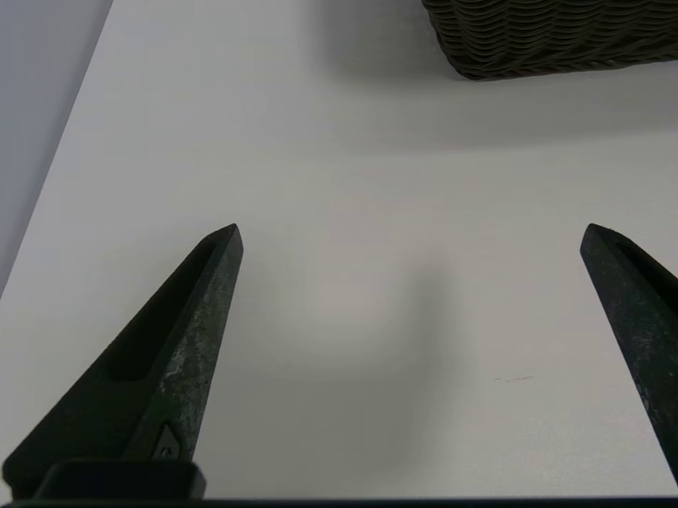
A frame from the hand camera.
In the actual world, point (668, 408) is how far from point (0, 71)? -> 35 centimeters
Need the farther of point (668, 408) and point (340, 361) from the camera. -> point (340, 361)
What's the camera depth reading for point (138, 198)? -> 28 centimeters
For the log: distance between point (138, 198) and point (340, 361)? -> 16 centimeters
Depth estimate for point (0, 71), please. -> 28 centimeters
